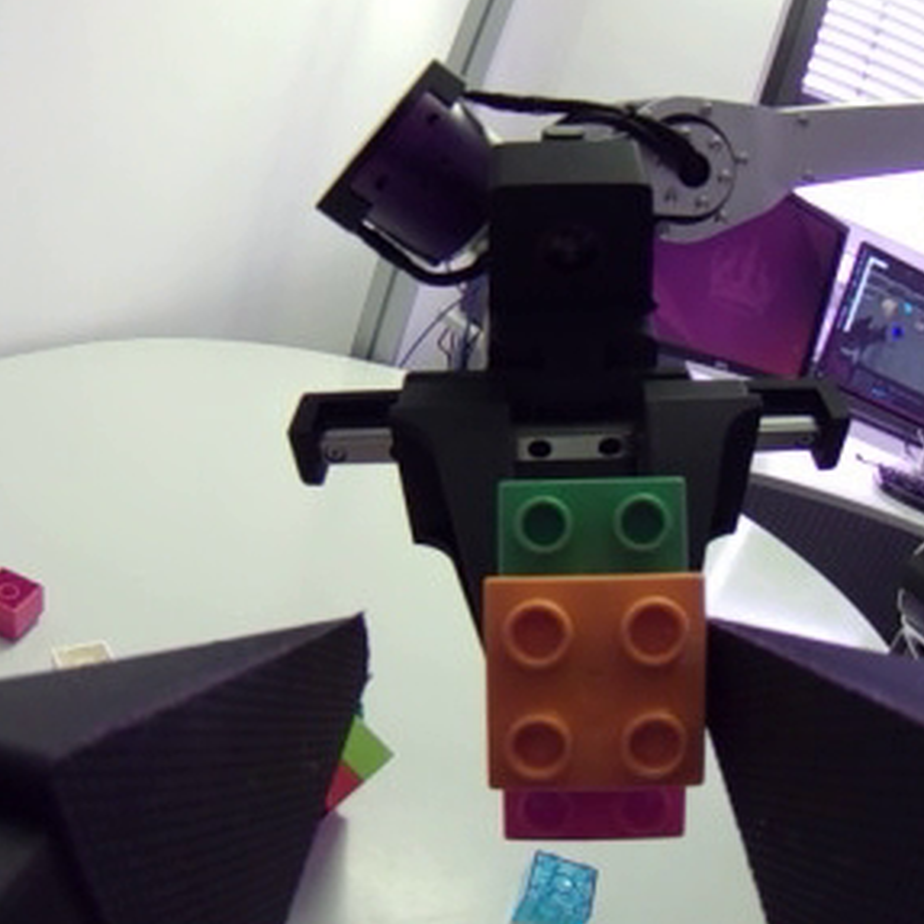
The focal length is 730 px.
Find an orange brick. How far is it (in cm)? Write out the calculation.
Location: (597, 639)
Endpoints: (487, 680), (703, 680)
Size in pixels = 703 − 487 = 216 px
Actual size ≈ 3.2 cm
Depth = focal length × actual size ÷ size in pixels = 730 × 3.2 ÷ 216 = 10.8 cm
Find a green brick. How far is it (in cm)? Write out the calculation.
Location: (581, 526)
Endpoints: (499, 529), (682, 523)
Size in pixels = √((682 − 499)² + (529 − 523)²) = 183 px
Actual size ≈ 3.0 cm
Depth = focal length × actual size ÷ size in pixels = 730 × 3.0 ÷ 183 = 12.0 cm
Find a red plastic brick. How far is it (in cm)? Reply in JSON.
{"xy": [11, 594], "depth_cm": 33.1}
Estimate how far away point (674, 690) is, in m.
0.10
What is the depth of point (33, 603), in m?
0.33
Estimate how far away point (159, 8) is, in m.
0.64
